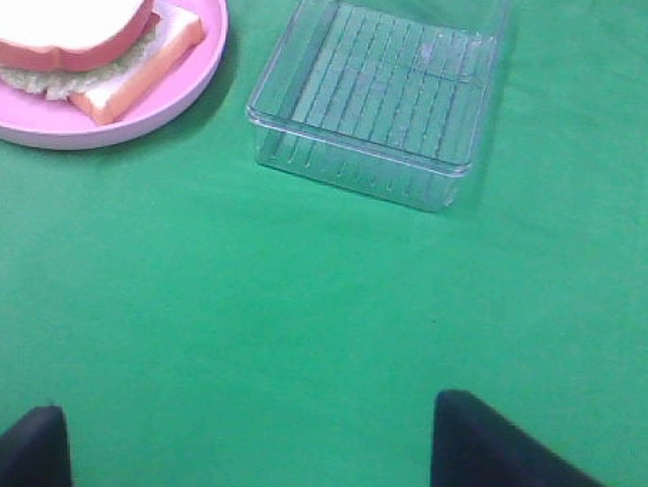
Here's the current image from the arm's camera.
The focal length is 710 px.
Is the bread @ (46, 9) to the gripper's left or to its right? It's left for the bread @ (46, 9).
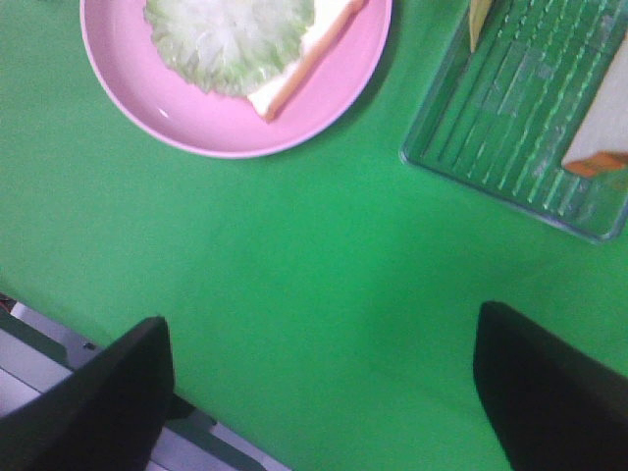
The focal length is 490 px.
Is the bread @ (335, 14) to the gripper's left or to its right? It's right for the bread @ (335, 14).
